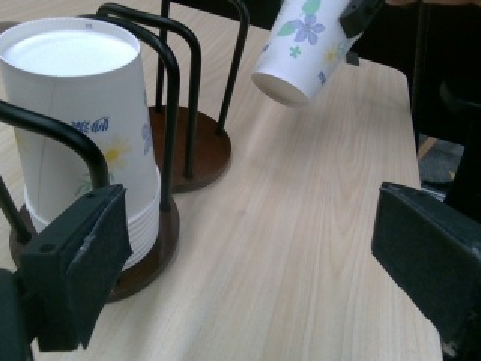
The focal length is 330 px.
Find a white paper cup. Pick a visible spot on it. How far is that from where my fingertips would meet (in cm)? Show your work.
Where the fingertips would meet: pixel (249, 199), depth ≈ 11.2 cm
White paper cup: pixel (308, 44), depth ≈ 23.4 cm
Ahead = object depth - fingertip depth = 23.4 - 11.2 = 12.2 cm
Right of the fingertips ≈ 5.5 cm
Down from the fingertips ≈ -10.5 cm
Distance = √(ahead² + right² + down²) = √(12.2² + 5.5² + (-10.5)²) = 17.0 cm
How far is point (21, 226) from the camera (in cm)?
18.9
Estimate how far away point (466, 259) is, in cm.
6.2
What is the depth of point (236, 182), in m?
0.279
